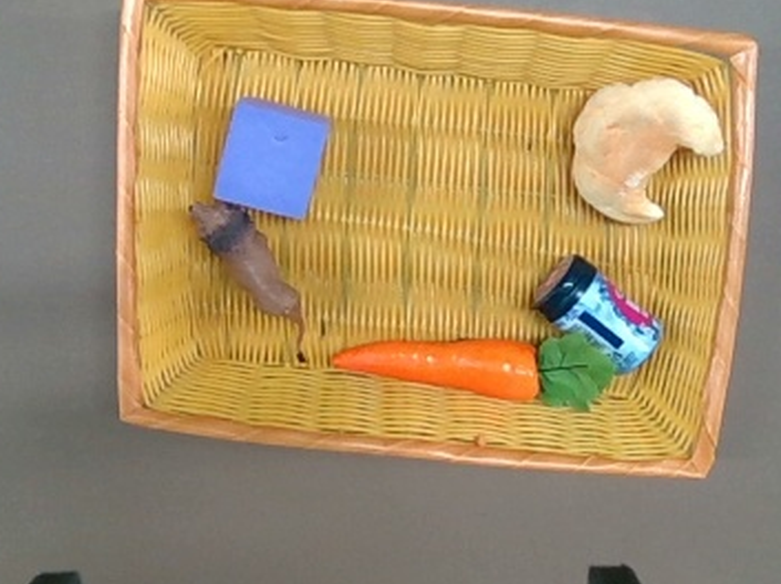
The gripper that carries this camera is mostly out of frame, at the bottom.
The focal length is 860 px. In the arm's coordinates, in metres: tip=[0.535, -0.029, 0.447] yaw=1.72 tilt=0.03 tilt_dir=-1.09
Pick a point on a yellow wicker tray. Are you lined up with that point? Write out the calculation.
Yellow wicker tray: at (448, 209)
Where the gripper would land: (394, 274)
Gap right in the image ~ 0.037 m
Gap up in the image ~ 0.045 m
Image right, in the arm's axes = (cos(yaw), sin(yaw)) = (cos(1.72), sin(1.72)) = (-0.149, 0.989)
Image up, in the arm's axes = (-sin(yaw), cos(yaw)) = (-0.989, -0.149)
Move = gap right * image right + gap up * image up = 0.037 * (-0.149, 0.989) + 0.045 * (-0.989, -0.149) = (-0.050, 0.030) m
Target = tip + move = (0.535, -0.029) + (-0.050, 0.030) = (0.485, 0.001) m
Distance to move = sqrt((-0.050)**2 + 0.030**2) = 0.058 m
Lined up (within 0.02 m)? 0.058 >= 0.02, so no
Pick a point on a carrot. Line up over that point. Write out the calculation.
Carrot: at (487, 366)
Where the gripper would land: (394, 274)
Gap right in the image ~ 0.063 m
Gap up in the image ~ -0.060 m
Image right, in the arm's axes = (cos(yaw), sin(yaw)) = (cos(1.72), sin(1.72)) = (-0.149, 0.989)
Image up, in the arm's axes = (-sin(yaw), cos(yaw)) = (-0.989, -0.149)
Move = gap right * image right + gap up * image up = 0.063 * (-0.149, 0.989) + (-0.060) * (-0.989, -0.149) = (0.050, 0.071) m
Target = tip + move = (0.535, -0.029) + (0.050, 0.071) = (0.585, 0.042) m
Distance to move = sqrt(0.050**2 + 0.071**2) = 0.087 m
Lined up to begin with (within 0.02 m)? 0.087 >= 0.02, so no
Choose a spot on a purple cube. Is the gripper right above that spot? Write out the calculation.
Purple cube: at (275, 142)
Where the gripper would land: (394, 274)
Gap right in the image ~ -0.071 m
Gap up in the image ~ 0.092 m
Image right, in the arm's axes = (cos(yaw), sin(yaw)) = (cos(1.72), sin(1.72)) = (-0.149, 0.989)
Image up, in the arm's axes = (-sin(yaw), cos(yaw)) = (-0.989, -0.149)
Move = gap right * image right + gap up * image up = -0.071 * (-0.149, 0.989) + 0.092 * (-0.989, -0.149) = (-0.080, -0.084) m
Target = tip + move = (0.535, -0.029) + (-0.080, -0.084) = (0.455, -0.113) m
Distance to move = sqrt((-0.080)**2 + (-0.084)**2) = 0.116 m
Lined up (within 0.02 m)? 0.116 >= 0.02, so no
